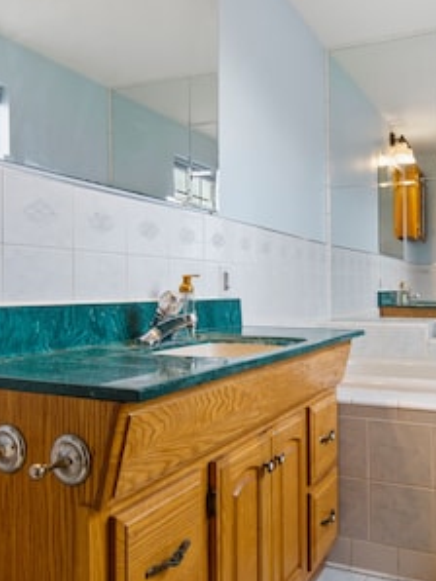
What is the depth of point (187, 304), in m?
1.712
